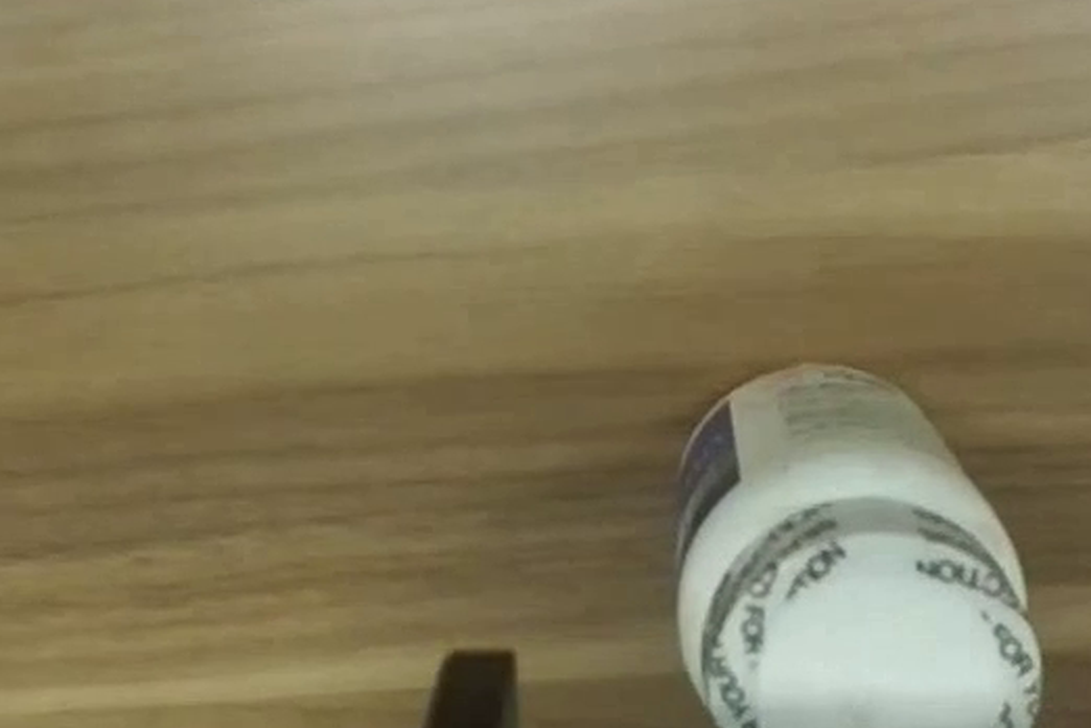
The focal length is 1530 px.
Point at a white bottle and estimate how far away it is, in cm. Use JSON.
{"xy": [866, 632], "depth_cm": 17.8}
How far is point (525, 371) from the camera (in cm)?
25.6
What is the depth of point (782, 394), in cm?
24.0
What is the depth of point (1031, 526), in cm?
26.3
